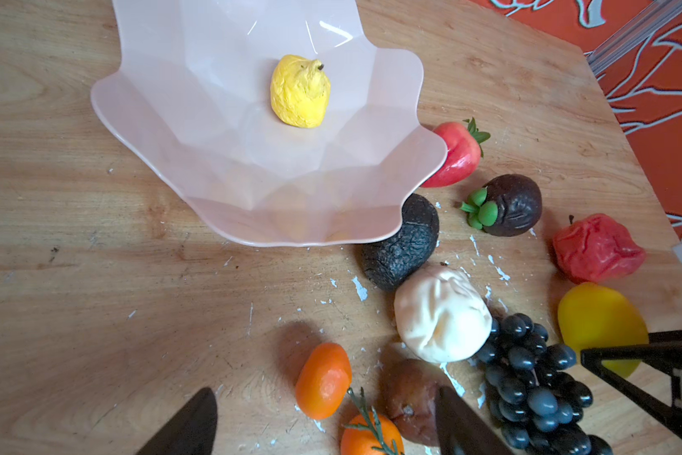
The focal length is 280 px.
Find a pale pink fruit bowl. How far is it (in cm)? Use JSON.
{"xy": [277, 183], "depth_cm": 23.7}
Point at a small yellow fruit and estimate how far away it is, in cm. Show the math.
Position in the image: (299, 82)
Edges: (270, 86), (329, 97)
Size in the image = √((329 - 270)² + (97 - 86)²) = 60 px
Physical size ≈ 5.1 cm
Distance = focal length × physical size / size in the image = 280 × 5.1 / 60 = 23.8 cm
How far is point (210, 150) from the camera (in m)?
0.215
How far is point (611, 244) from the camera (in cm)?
29.5
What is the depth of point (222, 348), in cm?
19.1
